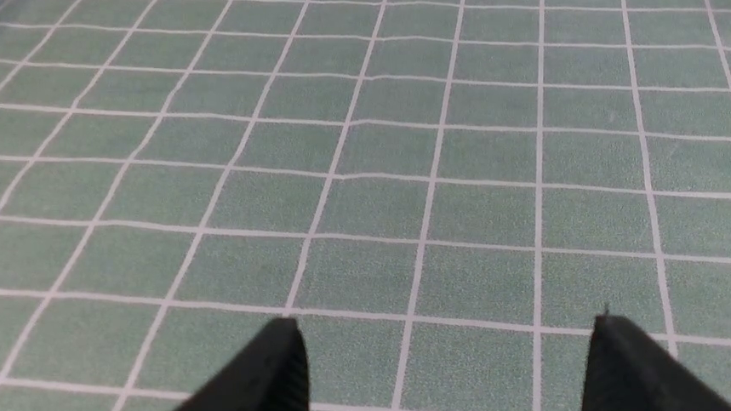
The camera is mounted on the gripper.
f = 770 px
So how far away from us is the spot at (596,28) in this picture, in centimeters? 42.0 centimeters
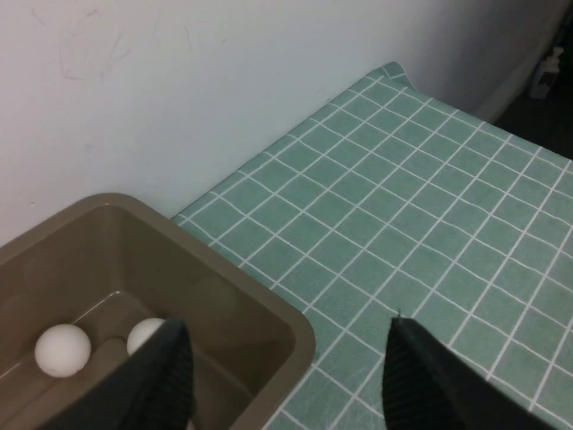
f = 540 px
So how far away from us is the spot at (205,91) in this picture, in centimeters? 49.3 centimeters
